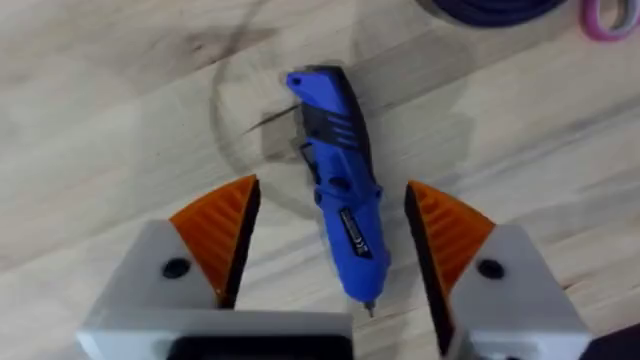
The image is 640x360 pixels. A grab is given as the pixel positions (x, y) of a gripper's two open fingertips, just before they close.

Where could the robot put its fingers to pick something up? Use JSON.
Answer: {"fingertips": [[301, 196], [389, 171]]}

